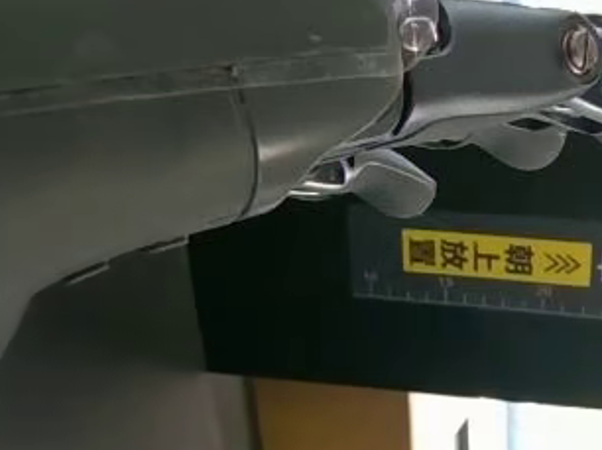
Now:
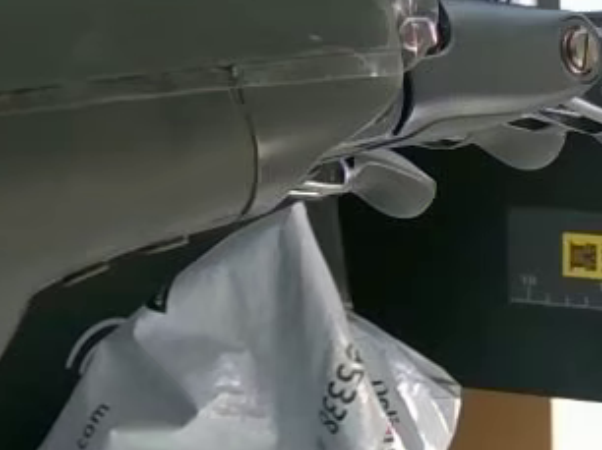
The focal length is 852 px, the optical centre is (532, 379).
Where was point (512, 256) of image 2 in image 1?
[354, 251]
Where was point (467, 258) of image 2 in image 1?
[309, 253]
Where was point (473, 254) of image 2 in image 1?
[315, 249]
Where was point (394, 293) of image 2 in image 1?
[238, 288]
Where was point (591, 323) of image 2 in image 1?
[432, 317]
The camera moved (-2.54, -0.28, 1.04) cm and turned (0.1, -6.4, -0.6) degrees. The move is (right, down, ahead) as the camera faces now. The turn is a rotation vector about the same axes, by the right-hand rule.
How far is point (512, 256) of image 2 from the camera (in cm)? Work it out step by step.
Same point in image 1: (354, 251)
Lens distortion: small
Without the rotation = (354, 251) rotated by (-0.1, 6.4, 0.6) degrees = (453, 253)
Disparity in x = 453 - 512 = -59 px
Pixels from centre = 453 - 532 = -79 px
Depth = (focal length · move right - pixels from centre · move ahead) / disparity = (852 · (-2.54) - (-79) · 1.04) / (-59) = (-2164.08 - (-82.16)) / (-59) = -2081.92 / (-59) = 35.3 cm
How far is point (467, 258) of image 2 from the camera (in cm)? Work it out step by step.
Same point in image 1: (309, 253)
Lens distortion: small
Without the rotation = (309, 253) rotated by (-0.1, 6.4, 0.6) degrees = (410, 256)
Disparity in x = 410 - 467 = -57 px
Pixels from centre = 410 - 532 = -122 px
Depth = (focal length · move right - pixels from centre · move ahead) / disparity = (852 · (-2.54) - (-122) · 1.04) / (-57) = (-2164.08 - (-126.88)) / (-57) = -2037.2 / (-57) = 35.7 cm
